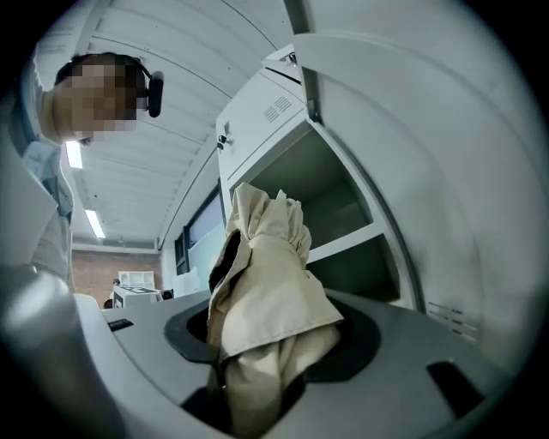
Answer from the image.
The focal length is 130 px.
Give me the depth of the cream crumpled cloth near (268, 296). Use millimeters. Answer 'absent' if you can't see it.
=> about 66 millimeters
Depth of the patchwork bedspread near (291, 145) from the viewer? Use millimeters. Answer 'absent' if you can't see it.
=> absent
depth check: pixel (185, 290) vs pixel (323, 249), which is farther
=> pixel (185, 290)
